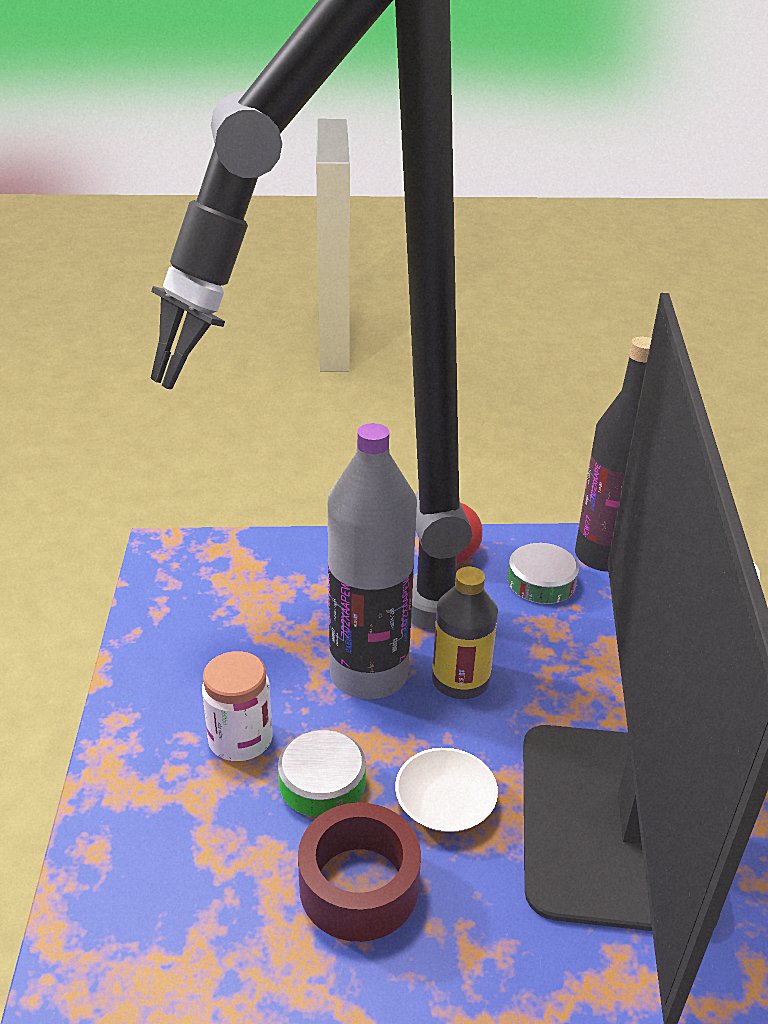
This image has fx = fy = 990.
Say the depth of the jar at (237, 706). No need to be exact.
948 mm
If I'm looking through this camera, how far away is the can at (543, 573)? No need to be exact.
1194 mm
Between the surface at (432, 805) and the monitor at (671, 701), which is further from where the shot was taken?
the surface at (432, 805)
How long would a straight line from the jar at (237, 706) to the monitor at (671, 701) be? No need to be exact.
419 mm
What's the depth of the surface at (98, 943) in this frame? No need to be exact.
836 mm
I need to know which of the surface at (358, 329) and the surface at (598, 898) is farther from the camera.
the surface at (358, 329)
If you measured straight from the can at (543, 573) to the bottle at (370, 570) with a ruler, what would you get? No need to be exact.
310 mm
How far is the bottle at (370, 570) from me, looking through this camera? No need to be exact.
964 mm
